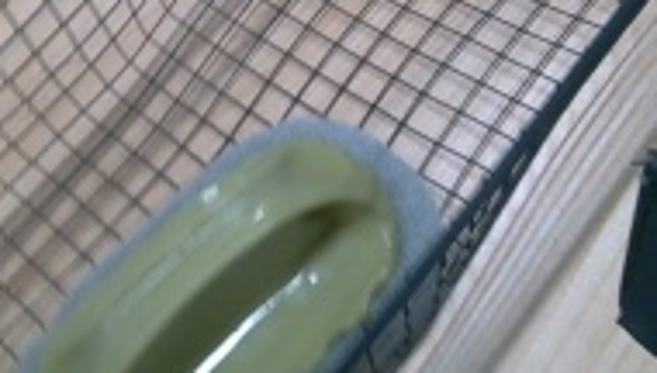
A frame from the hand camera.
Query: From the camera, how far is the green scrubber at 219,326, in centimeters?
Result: 19.7 cm
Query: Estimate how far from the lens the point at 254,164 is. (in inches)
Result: 8.7 in
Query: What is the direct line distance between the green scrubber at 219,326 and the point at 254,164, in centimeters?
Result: 5.1 cm
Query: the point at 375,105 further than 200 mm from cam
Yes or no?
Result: Yes
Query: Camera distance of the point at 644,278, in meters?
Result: 0.097 m
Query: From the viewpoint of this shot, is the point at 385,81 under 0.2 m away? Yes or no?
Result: No
